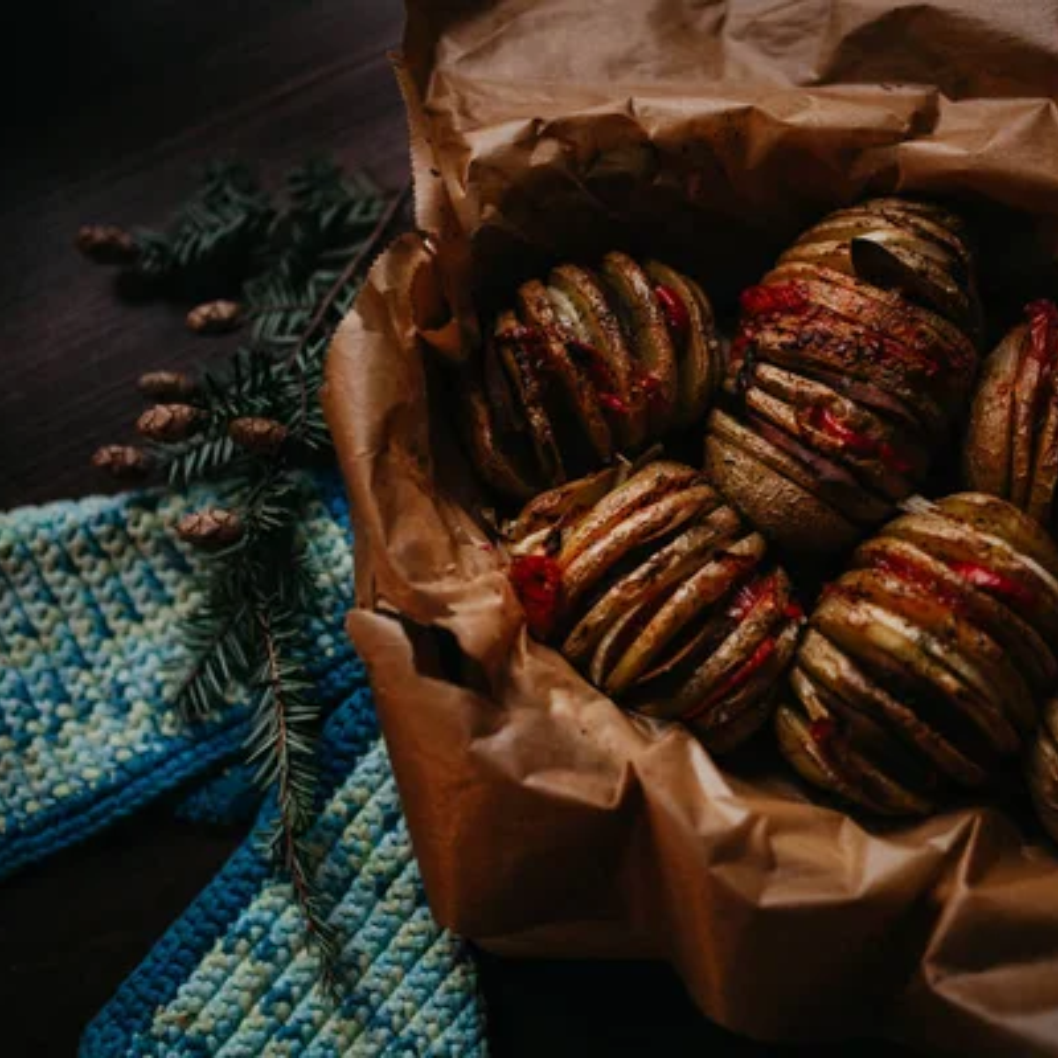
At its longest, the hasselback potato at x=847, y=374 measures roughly 0.095 m.
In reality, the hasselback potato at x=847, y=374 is 0.060 m wide.
